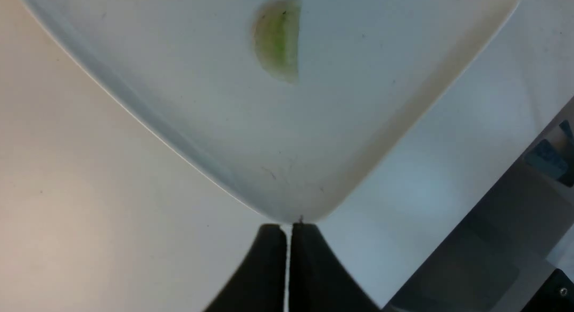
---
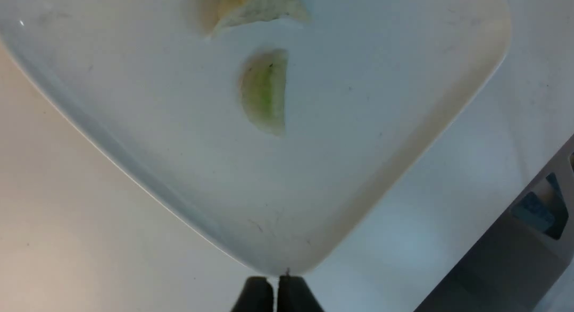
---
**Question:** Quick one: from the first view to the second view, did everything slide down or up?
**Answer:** down

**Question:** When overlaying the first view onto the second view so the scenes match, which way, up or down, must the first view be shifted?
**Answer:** down

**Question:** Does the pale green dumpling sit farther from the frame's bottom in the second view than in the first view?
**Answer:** no

